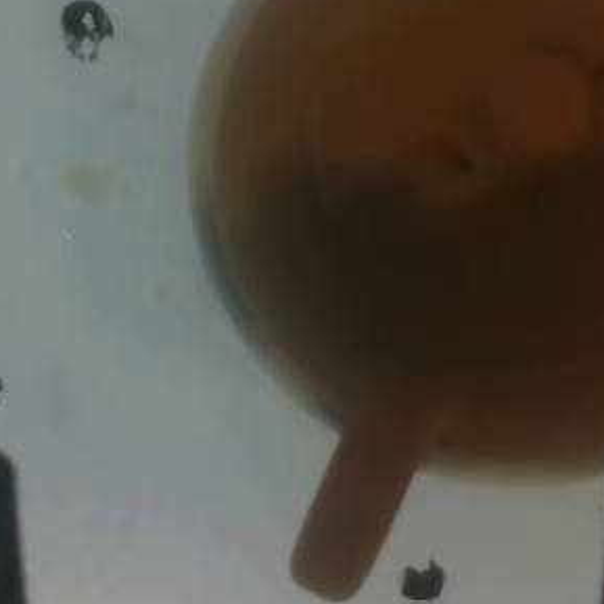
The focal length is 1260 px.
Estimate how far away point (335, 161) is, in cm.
16.5
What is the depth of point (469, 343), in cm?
16.3
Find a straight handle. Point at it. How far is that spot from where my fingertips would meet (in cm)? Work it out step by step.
Where the fingertips would meet: pixel (303, 506), depth ≈ 12.0 cm
Straight handle: pixel (356, 513), depth ≈ 16.8 cm
Forward = object depth - fingertip depth = 16.8 - 12.0 = 4.8 cm
Right of the fingertips ≈ 0.9 cm
Down from the fingertips ≈ 1.3 cm
Straight-line distance = √(forward² + right² + down²) = √(4.8² + 0.9² + 1.3²) = 5.1 cm
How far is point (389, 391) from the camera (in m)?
0.168
